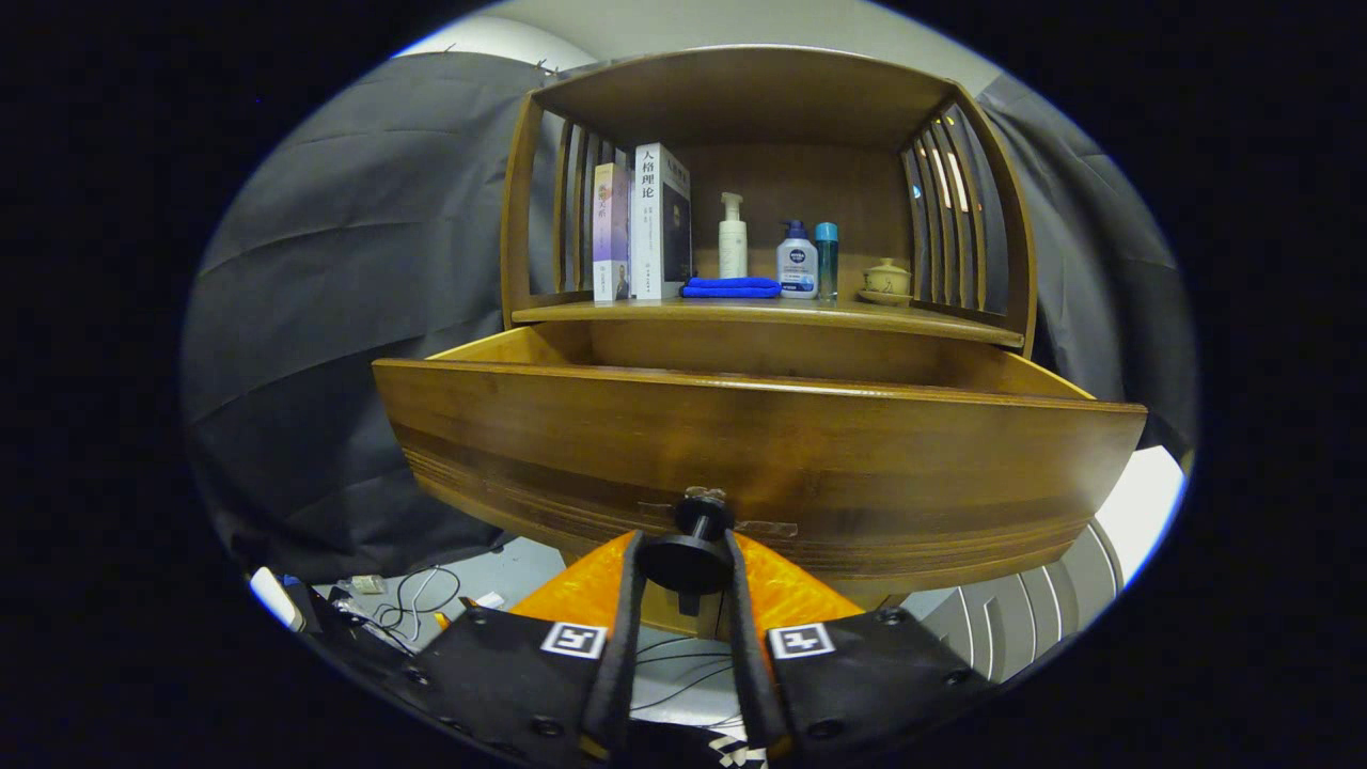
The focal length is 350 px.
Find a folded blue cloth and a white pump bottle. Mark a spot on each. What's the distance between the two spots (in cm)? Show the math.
Folded blue cloth: at (733, 286), depth ≈ 45.3 cm
White pump bottle: at (733, 236), depth ≈ 47.8 cm
Difference across the image ≈ 10.8 cm
Depth difference = 47.8 − 45.3 = 2.5 cm
Straight-line distance = √(difference across the image² + depth difference²) = √(10.8² + 2.5²) = 11.1 cm
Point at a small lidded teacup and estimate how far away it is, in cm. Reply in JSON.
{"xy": [888, 279], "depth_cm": 43.4}
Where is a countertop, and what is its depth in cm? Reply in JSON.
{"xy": [663, 313], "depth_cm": 30.2}
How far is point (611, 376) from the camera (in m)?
0.14
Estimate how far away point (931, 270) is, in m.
0.42
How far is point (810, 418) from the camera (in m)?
0.12
